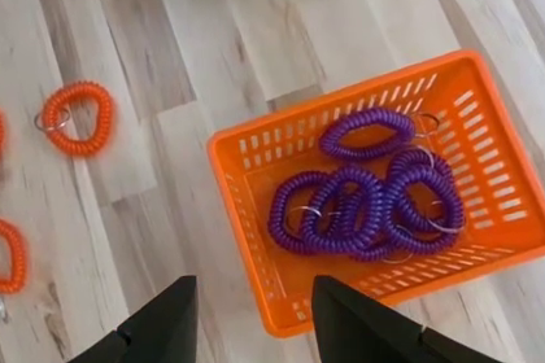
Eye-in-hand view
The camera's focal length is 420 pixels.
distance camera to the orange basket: 256 millimetres
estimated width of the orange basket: 153 millimetres
